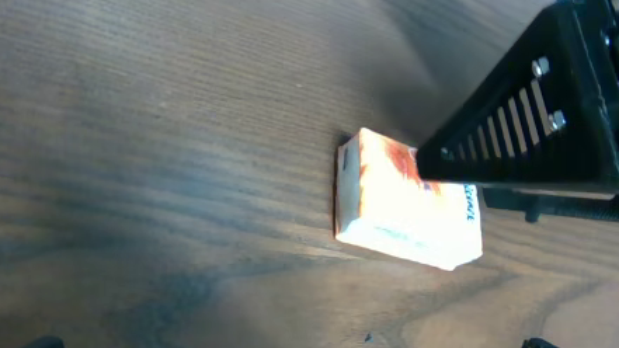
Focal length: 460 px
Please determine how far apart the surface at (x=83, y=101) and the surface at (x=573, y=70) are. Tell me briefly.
approx 7.1 inches
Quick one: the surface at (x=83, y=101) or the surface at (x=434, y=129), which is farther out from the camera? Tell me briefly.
The surface at (x=434, y=129) is farther.
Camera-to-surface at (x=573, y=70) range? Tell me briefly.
I'd say 5.7 inches.
